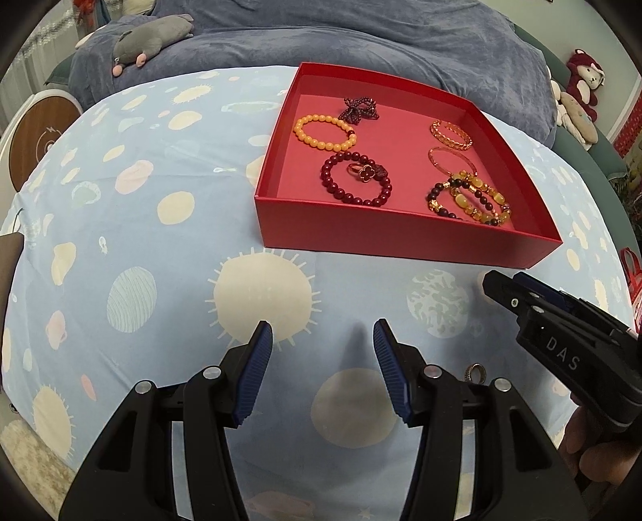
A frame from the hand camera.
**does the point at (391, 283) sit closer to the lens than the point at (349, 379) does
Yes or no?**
no

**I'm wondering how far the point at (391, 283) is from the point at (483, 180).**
18.7 centimeters

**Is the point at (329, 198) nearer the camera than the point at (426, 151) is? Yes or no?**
yes

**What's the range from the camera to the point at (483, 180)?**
22.5 centimeters

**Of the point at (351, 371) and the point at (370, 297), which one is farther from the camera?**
the point at (370, 297)

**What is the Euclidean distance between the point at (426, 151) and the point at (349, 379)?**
23.7 centimeters

